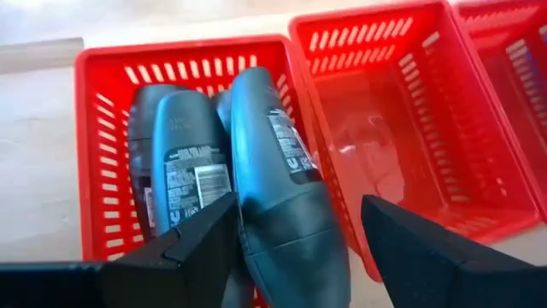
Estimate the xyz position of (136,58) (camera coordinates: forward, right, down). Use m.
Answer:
(0.160, -0.081, -0.057)

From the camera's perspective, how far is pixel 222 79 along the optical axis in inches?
7.55

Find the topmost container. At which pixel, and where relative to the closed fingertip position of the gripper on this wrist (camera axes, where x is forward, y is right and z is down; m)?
[282,197], offset (0.007, -0.007, -0.002)

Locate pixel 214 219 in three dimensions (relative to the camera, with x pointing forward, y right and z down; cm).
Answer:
(8.0, -1.7, 1.8)

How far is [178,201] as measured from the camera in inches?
5.12

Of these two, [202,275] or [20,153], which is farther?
[20,153]

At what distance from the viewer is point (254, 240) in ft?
0.382

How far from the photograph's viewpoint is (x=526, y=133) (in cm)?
24.3

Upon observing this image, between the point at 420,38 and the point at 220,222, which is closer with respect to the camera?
the point at 220,222

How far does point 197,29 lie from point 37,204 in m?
0.177

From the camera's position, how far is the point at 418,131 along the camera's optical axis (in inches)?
9.31

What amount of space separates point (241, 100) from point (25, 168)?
166 millimetres

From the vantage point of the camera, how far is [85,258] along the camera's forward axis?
125mm

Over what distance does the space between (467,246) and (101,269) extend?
74mm

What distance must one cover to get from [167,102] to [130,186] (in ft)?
0.214

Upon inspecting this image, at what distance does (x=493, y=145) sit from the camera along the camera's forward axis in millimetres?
179

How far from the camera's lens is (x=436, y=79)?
0.679 ft

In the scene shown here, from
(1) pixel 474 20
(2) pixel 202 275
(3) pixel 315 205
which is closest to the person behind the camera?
(2) pixel 202 275
